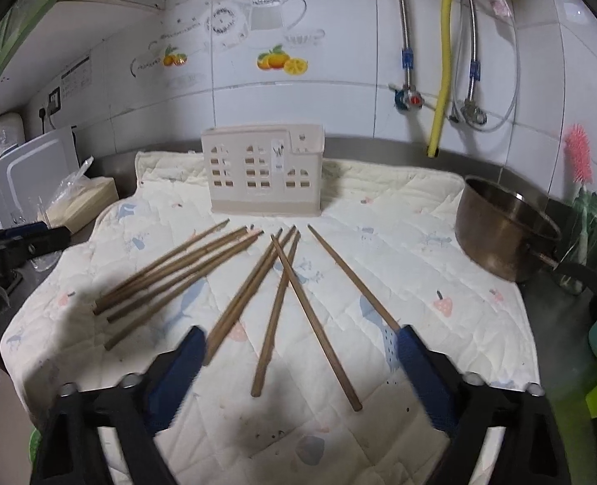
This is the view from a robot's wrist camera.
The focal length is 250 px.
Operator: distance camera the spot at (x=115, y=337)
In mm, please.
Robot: 197mm
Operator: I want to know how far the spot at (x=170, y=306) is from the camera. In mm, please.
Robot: 241mm
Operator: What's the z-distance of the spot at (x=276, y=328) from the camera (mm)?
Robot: 220mm
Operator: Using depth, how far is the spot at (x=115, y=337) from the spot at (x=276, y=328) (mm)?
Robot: 170mm
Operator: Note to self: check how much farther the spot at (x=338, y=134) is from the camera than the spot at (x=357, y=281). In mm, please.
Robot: 203mm
